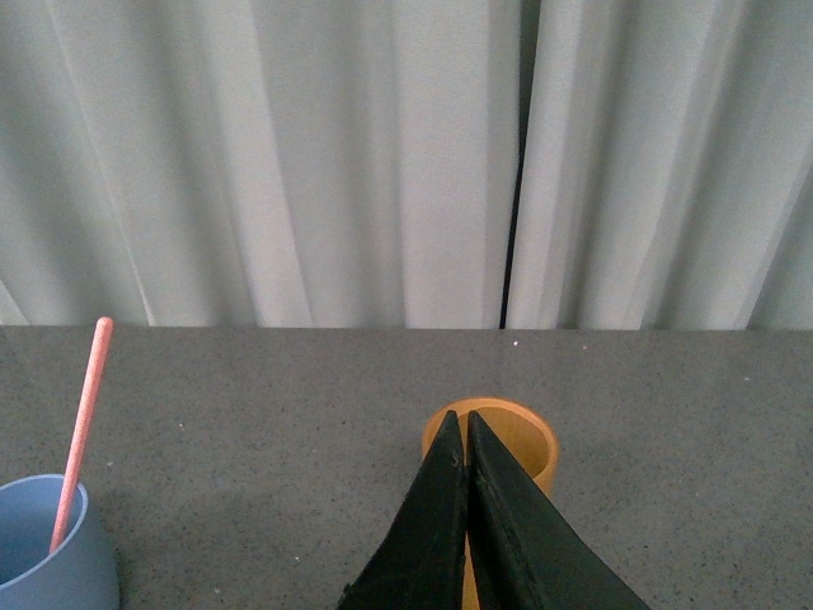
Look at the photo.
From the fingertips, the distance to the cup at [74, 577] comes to 29.9 cm.
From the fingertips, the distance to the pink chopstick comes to 23.1 cm.
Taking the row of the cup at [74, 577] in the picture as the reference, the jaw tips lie above it.
